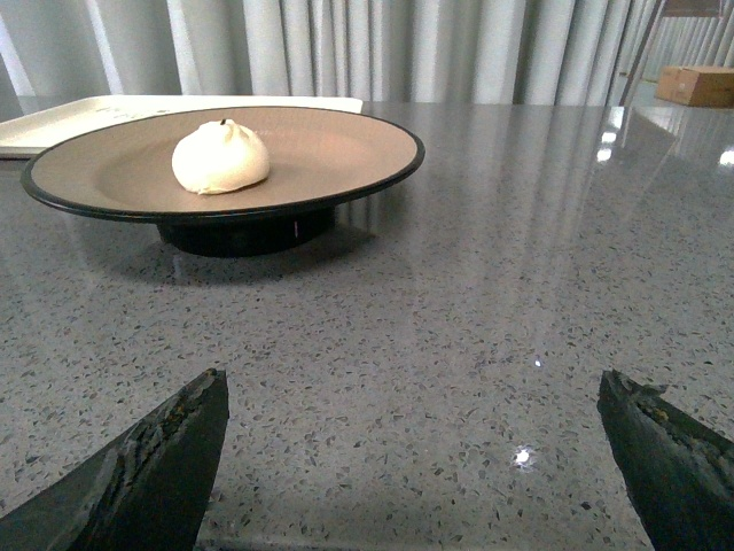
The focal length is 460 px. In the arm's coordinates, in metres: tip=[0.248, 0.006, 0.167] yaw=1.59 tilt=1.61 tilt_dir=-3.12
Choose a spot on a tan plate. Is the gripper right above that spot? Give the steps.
Tan plate: at (344, 145)
Where the gripper would land: (401, 528)
Offset right in the picture ≈ -0.026 m
Offset up in the picture ≈ 0.262 m
Picture right, in the arm's axes = (cos(yaw), sin(yaw)) = (cos(1.59), sin(1.59)) = (-0.019, 1.000)
Picture up, in the arm's axes = (-sin(yaw), cos(yaw)) = (-1.000, -0.019)
Move = offset right * picture right + offset up * picture up = -0.026 * (-0.019, 1.000) + 0.262 * (-1.000, -0.019) = (-0.262, -0.031) m
Target = tip + move = (0.248, 0.006) + (-0.262, -0.031) = (-0.014, -0.025) m
Length of the move = sqrt((-0.262)^2 + (-0.031)^2) = 0.264 m
Lined up (within 0.02 m)? 0.264 >= 0.02, so no
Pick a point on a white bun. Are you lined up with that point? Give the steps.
White bun: at (220, 156)
Where the gripper would land: (401, 528)
Offset right in the picture ≈ -0.093 m
Offset up in the picture ≈ 0.187 m
Picture right, in the arm's axes = (cos(yaw), sin(yaw)) = (cos(1.59), sin(1.59)) = (-0.019, 1.000)
Picture up, in the arm's axes = (-sin(yaw), cos(yaw)) = (-1.000, -0.019)
Move = offset right * picture right + offset up * picture up = -0.093 * (-0.019, 1.000) + 0.187 * (-1.000, -0.019) = (-0.185, -0.097) m
Target = tip + move = (0.248, 0.006) + (-0.185, -0.097) = (0.063, -0.091) m
Length of the move = sqrt((-0.185)^2 + (-0.097)^2) = 0.209 m
Lined up (within 0.02 m)? 0.209 >= 0.02, so no
